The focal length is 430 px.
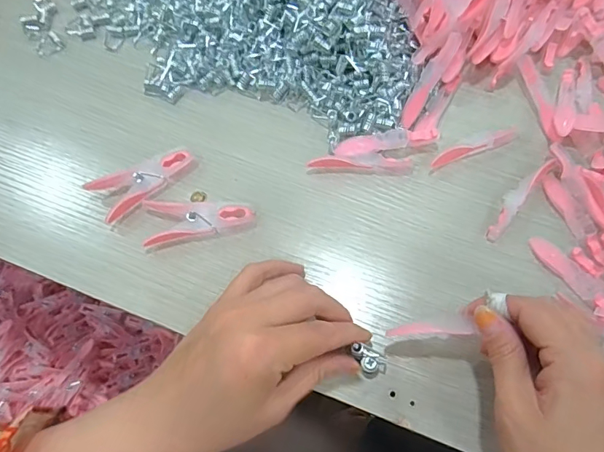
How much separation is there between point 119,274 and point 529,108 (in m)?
0.341

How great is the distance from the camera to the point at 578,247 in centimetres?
28.6

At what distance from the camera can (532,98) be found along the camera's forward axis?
345 millimetres

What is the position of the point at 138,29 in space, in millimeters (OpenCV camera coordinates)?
(-141, -171, 409)

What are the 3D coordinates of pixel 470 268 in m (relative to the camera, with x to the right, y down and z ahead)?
(0.120, 0.030, 0.297)

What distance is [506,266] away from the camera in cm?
29.3

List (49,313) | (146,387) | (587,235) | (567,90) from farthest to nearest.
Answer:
(49,313) → (567,90) → (587,235) → (146,387)

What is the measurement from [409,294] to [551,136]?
6.71 inches

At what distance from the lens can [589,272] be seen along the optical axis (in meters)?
0.279

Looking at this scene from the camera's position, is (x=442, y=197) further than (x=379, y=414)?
Yes

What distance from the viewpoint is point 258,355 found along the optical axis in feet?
0.700

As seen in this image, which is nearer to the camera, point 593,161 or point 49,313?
point 593,161

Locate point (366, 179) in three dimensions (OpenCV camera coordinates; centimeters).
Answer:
(5.0, -3.5, 33.1)

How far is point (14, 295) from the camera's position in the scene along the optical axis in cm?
77.5

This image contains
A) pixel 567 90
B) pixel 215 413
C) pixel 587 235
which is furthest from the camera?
pixel 567 90

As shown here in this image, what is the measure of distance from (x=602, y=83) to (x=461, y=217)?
0.175 meters

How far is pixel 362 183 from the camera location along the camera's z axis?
0.330m

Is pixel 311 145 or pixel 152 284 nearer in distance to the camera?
pixel 152 284

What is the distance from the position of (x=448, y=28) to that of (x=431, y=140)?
85mm

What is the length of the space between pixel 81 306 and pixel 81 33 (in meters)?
0.485

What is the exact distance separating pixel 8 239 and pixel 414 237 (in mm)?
300

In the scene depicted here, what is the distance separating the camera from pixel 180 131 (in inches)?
14.48

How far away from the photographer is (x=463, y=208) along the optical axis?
1.038 ft
